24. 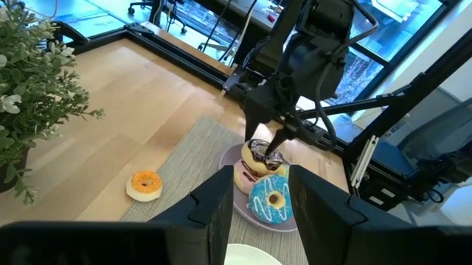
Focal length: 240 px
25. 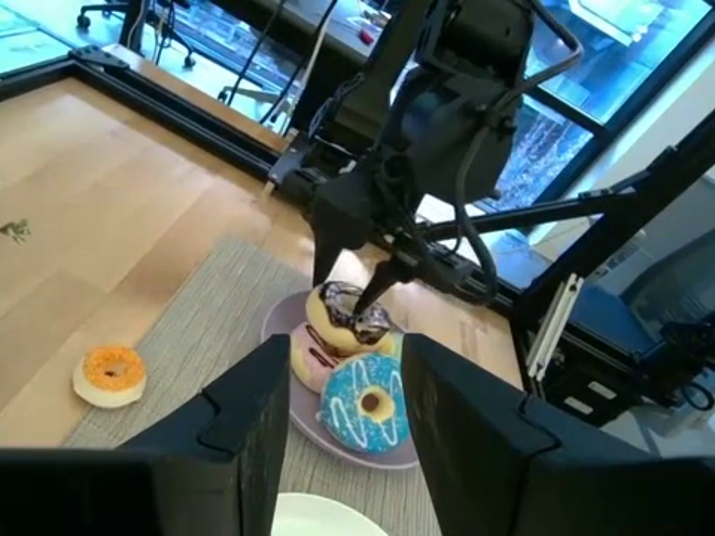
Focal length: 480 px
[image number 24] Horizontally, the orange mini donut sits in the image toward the left.
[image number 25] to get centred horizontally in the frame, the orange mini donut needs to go right.
